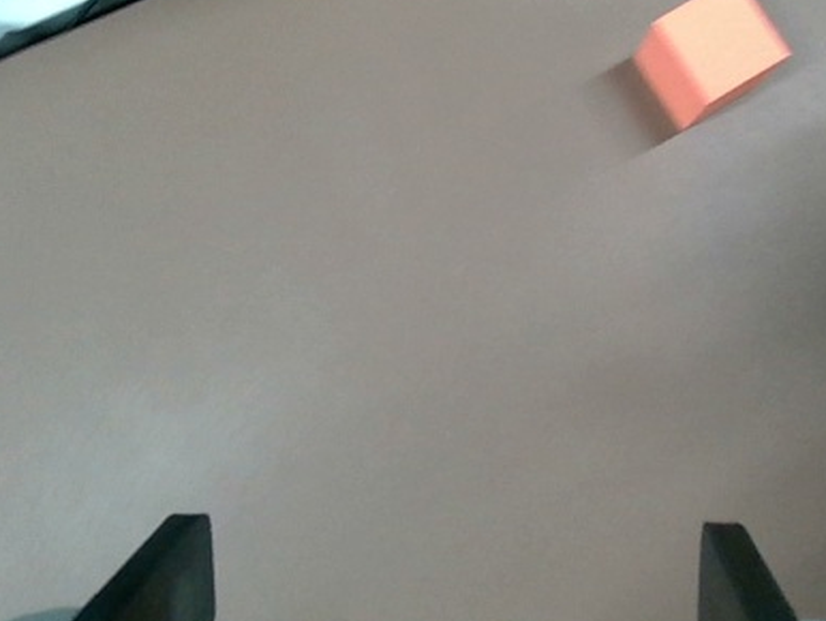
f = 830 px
**Question:** Tell me the along-axis distance from the gripper's tips to the coral-orange cube. Measure in cm.
**Answer:** Something like 34.5 cm.

**Question:** Vertical misalignment, gripper frame, to the coral-orange cube: how much and which way (cm)?
**Answer:** Target offset 15.2 cm up.

**Question:** Is the target, the coral-orange cube, left or right of where the fingers are?
**Answer:** Right, that's it.

